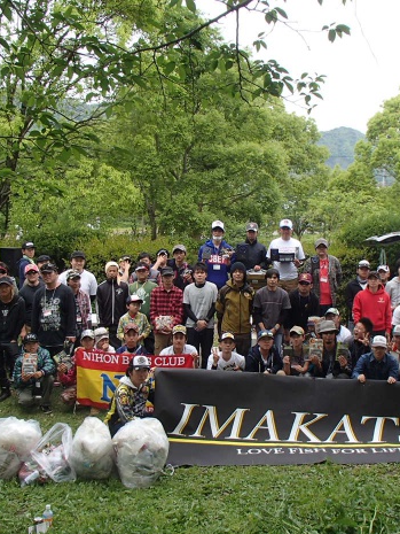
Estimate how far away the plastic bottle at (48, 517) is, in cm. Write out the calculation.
Endpoints: (45, 505), (51, 525)
Actual size ≈ 16.0 cm
Apparent size = √((51 - 45)² + (525 - 505)²) = 21 px
Focal length ≈ 580 px
Distance from the camera = focal length · actual size / apparent size = 580 · 16.0 / 21 = 441.9 cm
